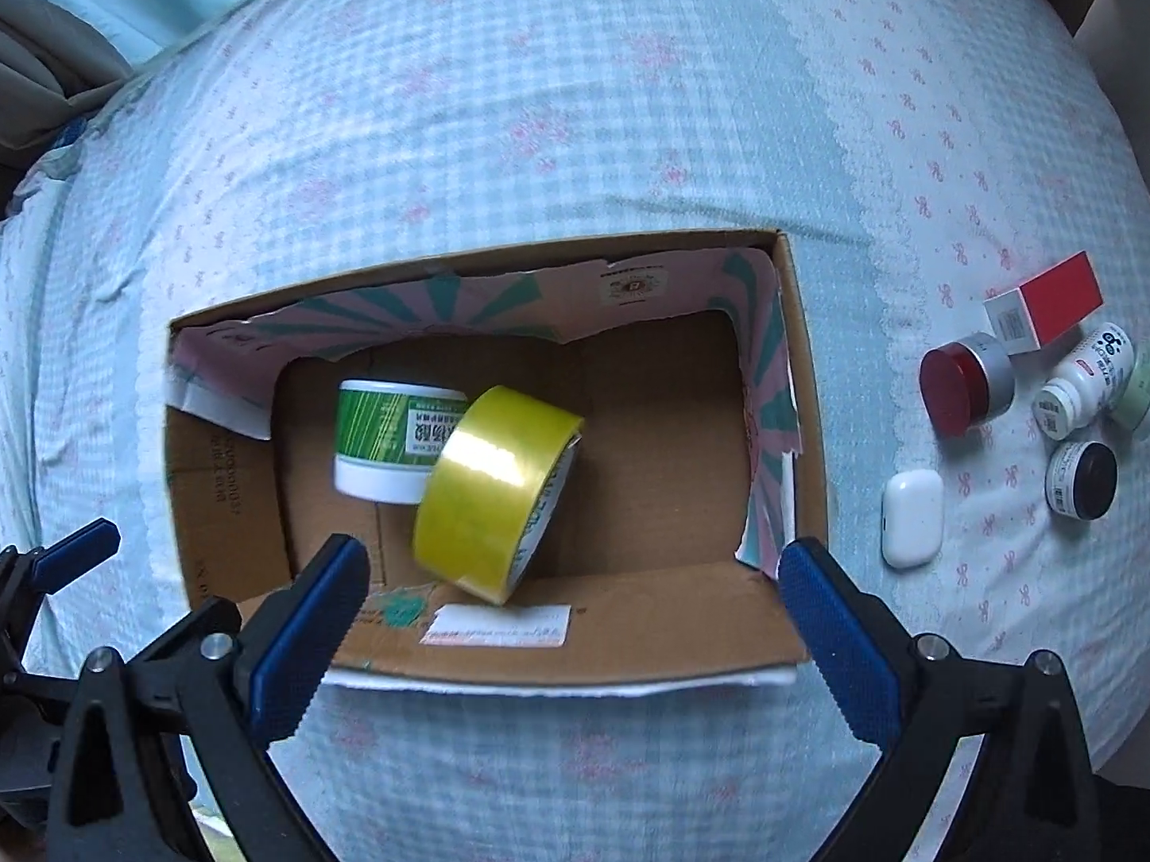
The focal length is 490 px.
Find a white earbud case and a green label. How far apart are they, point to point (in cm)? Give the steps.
White earbud case: at (911, 516), depth ≈ 22.0 cm
Green label: at (387, 440), depth ≈ 21.2 cm
Gap across the image ≈ 28.0 cm
Depth gap = 22.0 − 21.2 = 0.8 cm
Total distance = √(gap across the image² + depth gap²) = √(28.0² + 0.8²) = 28.0 cm
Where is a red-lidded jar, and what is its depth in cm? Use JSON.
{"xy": [963, 384], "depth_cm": 19.3}
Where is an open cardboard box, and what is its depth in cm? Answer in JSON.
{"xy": [807, 413], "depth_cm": 15.5}
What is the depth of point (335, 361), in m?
0.276
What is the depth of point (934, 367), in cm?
21.7
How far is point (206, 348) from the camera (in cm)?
22.0
